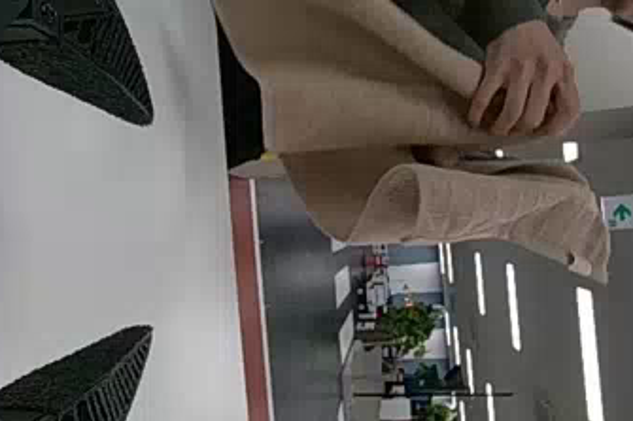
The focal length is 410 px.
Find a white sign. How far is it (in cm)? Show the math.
Location: (624, 218)
Endpoints: (621, 197), (624, 229)
Size in the image = sqrt((624 - 621)**2 + (229 - 197)**2) = 32 px
Actual size ~ 21.4 cm
Distance = focal length * actual size / size in the image = 410 * 21.4 / 32 = 274.2 cm
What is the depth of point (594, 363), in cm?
358.3
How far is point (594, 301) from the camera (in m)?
3.537
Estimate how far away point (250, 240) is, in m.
3.036
